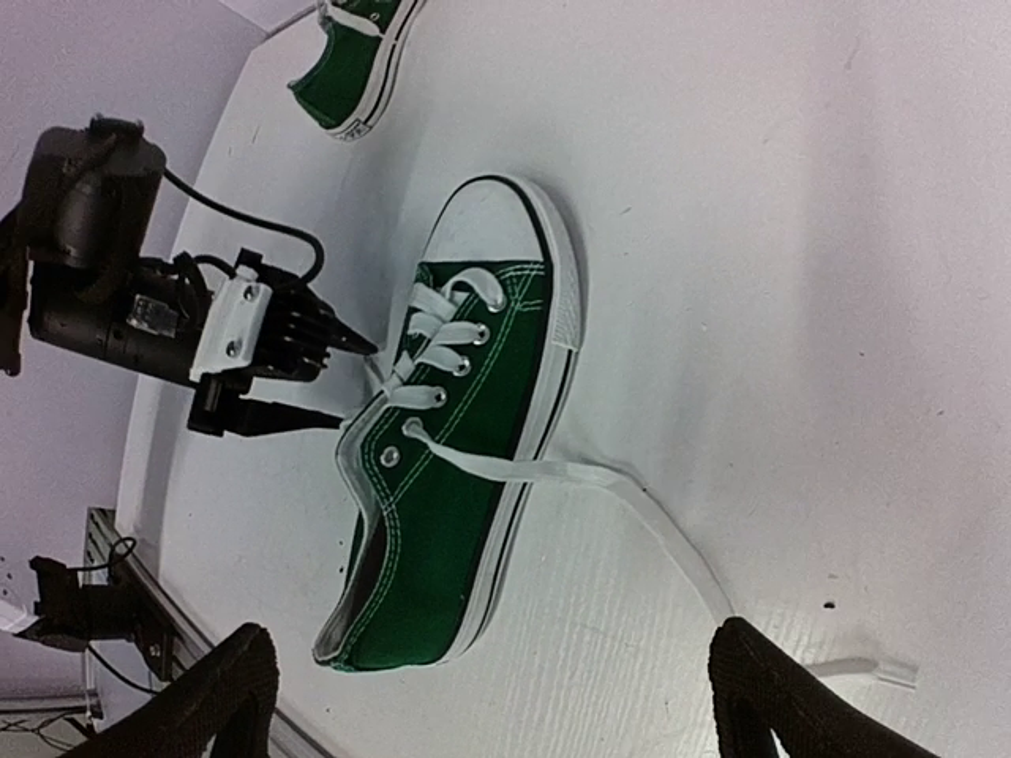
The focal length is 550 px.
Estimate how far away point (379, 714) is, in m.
0.29
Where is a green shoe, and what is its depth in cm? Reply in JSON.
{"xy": [493, 330], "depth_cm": 25.0}
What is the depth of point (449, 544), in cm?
24.4
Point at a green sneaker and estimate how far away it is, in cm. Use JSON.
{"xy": [345, 90], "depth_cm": 37.3}
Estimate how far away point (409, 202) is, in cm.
35.6
